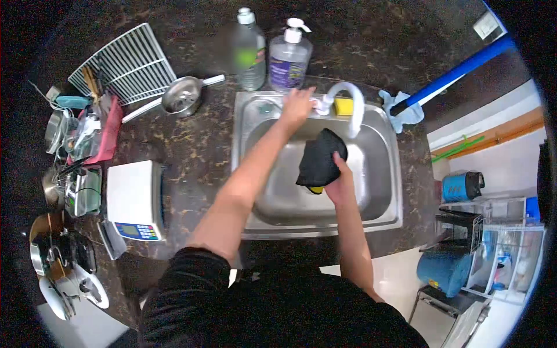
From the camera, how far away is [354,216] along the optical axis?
1.158 feet

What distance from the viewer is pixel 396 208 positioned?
49.2 centimetres

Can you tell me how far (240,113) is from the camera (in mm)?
483

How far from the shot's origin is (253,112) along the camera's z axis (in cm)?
49.2

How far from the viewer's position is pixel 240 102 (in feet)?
1.595

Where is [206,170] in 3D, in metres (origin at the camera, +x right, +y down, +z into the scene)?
(-0.205, -0.038, 0.462)

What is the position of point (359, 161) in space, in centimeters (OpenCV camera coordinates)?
(30.7, -8.6, 63.7)

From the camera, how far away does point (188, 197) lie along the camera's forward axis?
449 mm

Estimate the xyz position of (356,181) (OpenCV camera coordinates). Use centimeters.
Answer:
(29.8, -1.2, 65.8)

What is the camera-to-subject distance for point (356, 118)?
0.267m

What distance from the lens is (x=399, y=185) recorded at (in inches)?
19.63

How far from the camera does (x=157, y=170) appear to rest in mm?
407
